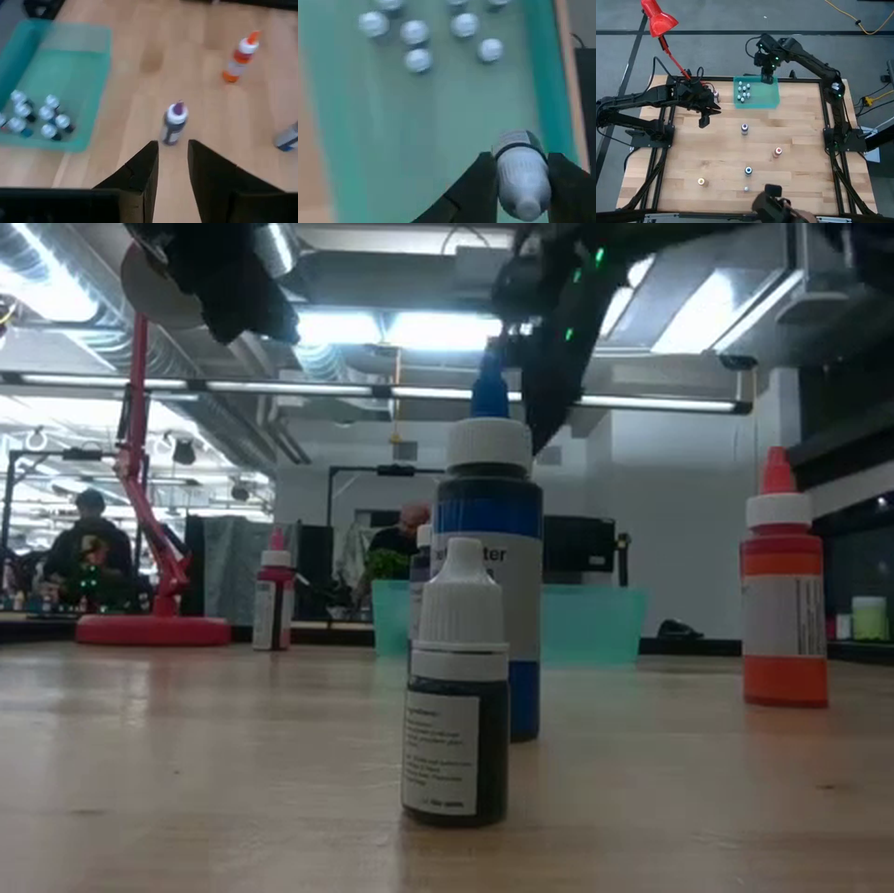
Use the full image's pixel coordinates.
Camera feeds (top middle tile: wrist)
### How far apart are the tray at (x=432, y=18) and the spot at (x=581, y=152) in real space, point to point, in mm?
176 millimeters

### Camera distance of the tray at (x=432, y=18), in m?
0.307 meters

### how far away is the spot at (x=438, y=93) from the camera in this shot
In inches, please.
12.1 inches

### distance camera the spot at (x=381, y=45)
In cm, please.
30.7 centimeters

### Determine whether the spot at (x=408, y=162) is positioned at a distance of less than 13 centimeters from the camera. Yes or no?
No

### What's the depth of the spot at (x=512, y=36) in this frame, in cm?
30.8 centimeters

